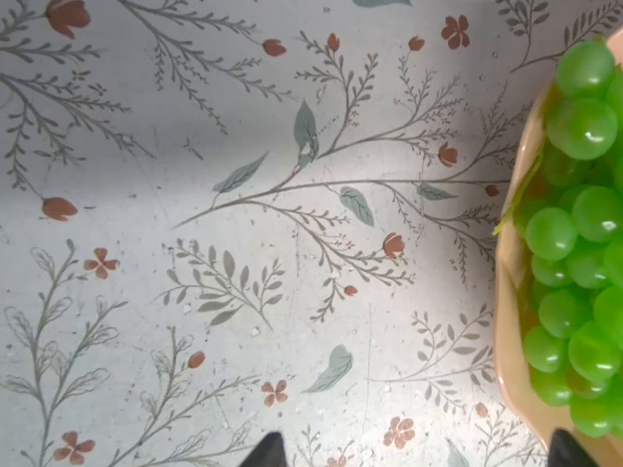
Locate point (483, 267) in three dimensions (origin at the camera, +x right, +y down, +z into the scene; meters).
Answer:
(0.095, 0.018, 0.205)

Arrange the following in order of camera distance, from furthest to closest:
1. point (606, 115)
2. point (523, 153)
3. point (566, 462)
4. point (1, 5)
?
1. point (1, 5)
2. point (523, 153)
3. point (606, 115)
4. point (566, 462)

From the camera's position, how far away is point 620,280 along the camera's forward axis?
0.113 m

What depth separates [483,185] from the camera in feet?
0.662

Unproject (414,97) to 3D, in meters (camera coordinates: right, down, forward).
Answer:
(0.054, -0.066, 0.198)

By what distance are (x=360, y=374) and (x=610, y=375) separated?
0.118 meters

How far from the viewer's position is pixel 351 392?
0.207 m

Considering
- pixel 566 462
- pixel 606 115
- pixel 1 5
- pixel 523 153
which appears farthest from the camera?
pixel 1 5

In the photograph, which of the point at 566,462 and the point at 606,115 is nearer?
the point at 566,462

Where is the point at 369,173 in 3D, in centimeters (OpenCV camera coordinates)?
(3.1, -2.8, 20.0)

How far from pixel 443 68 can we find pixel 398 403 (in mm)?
167

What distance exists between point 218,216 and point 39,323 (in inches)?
3.19

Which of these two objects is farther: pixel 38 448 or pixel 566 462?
pixel 38 448

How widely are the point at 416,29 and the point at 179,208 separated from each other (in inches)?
5.49

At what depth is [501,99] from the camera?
198mm

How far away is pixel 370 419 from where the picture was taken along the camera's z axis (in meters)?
0.208

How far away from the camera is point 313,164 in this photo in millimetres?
199

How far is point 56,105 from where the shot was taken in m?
0.196

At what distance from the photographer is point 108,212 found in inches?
7.85

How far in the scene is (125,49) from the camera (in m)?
0.195

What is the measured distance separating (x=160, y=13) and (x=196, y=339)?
0.136 m

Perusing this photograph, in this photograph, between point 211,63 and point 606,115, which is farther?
point 211,63

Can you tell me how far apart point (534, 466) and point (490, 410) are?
0.046m
